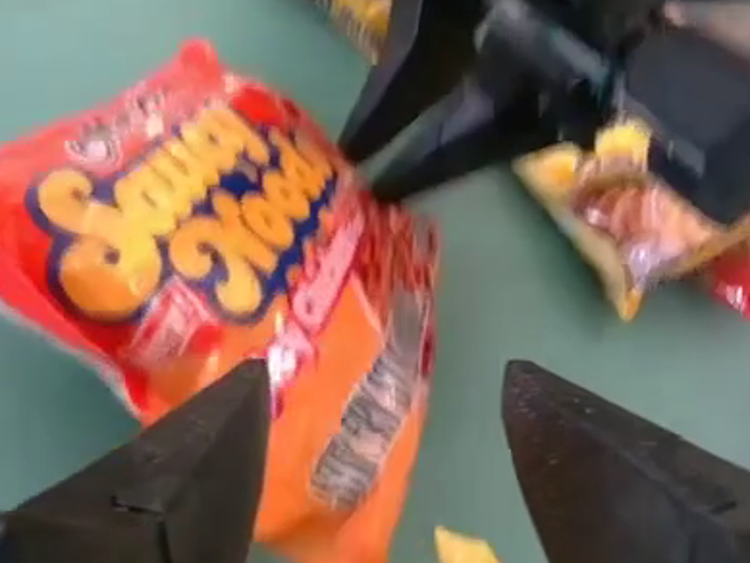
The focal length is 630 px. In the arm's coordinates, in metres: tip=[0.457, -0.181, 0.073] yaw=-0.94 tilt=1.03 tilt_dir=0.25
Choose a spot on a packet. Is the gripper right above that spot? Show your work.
Packet: pixel (164, 232)
Going straight down, the gripper lands at: (324, 424)
Offset right in the image ≈ -0.040 m
Offset up in the image ≈ 0.029 m
Image right, in the arm's axes = (cos(yaw), sin(yaw)) = (cos(-0.94), sin(-0.94)) = (0.590, -0.808)
Image up, in the arm's axes = (-sin(yaw), cos(yaw)) = (0.808, 0.590)
Move = offset right × image right + offset up × image up = -0.040 × (0.590, -0.808) + 0.029 × (0.808, 0.590) = (0.000, 0.049) m
Goal = tip + move = (0.457, -0.181) + (0.000, 0.049) = (0.457, -0.132) m
Length of the move = √(0.000² + 0.049²) = 0.049 m
Lined up (within 0.02 m)? 0.049 ≥ 0.02, so no
